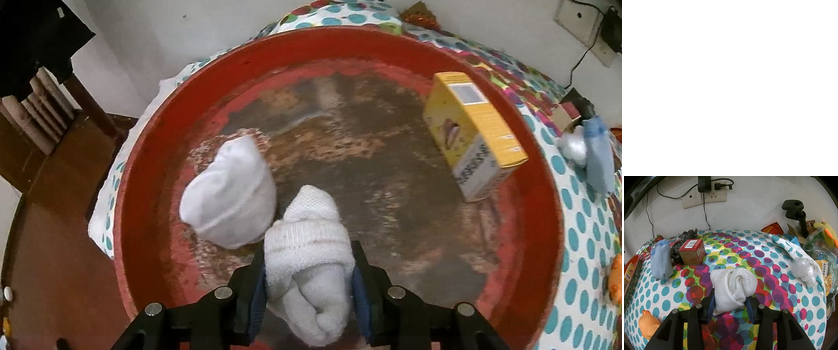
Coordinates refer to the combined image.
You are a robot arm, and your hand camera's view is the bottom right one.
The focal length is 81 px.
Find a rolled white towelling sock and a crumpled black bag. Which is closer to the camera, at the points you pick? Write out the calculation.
Rolled white towelling sock: pixel (733, 284), depth ≈ 8.9 cm
Crumpled black bag: pixel (683, 242), depth ≈ 17.0 cm
Comparison: 8.9 < 17.0
Closer: rolled white towelling sock
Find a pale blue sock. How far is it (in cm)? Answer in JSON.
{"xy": [660, 262], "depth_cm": 12.3}
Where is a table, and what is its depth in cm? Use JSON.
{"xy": [757, 259], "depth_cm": 18.0}
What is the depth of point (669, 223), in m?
0.27
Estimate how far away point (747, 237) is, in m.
0.25
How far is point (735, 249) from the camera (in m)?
0.21
